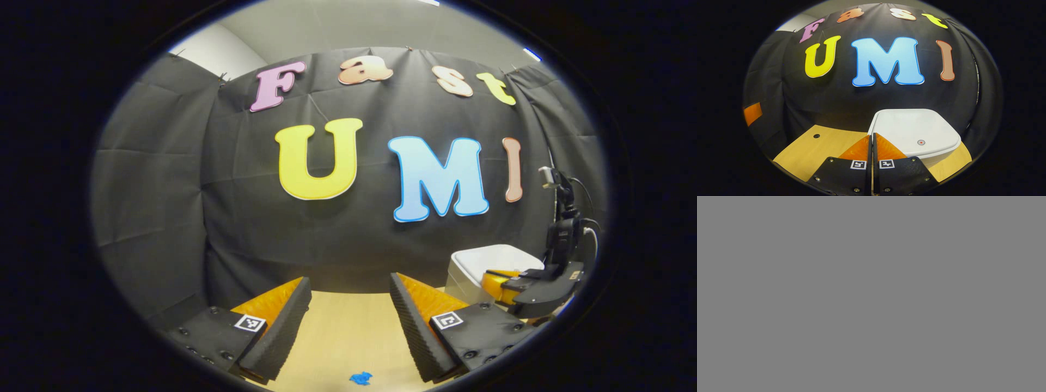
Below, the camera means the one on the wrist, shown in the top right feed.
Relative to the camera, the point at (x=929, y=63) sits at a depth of 14.5 in.
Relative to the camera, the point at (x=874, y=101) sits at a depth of 18.9 in.
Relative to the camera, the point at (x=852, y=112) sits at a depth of 20.9 in.
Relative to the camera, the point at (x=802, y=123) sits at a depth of 23.4 in.
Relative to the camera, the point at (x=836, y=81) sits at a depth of 18.6 in.
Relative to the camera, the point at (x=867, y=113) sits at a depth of 20.3 in.
